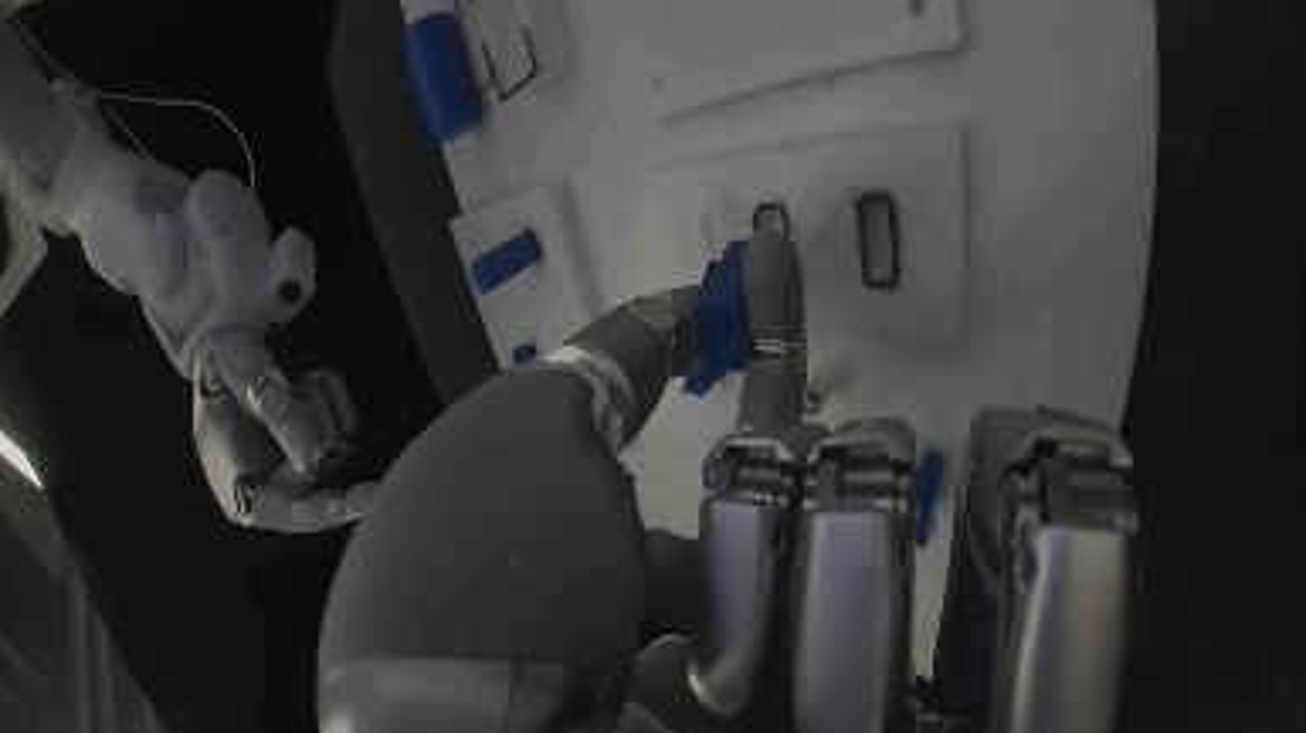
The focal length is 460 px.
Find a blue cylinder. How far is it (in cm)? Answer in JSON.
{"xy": [449, 103], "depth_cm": 22.3}
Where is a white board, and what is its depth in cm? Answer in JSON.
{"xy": [544, 307], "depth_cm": 26.0}
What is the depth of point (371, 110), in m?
0.390
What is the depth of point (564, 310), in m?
0.246
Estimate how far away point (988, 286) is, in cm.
11.3
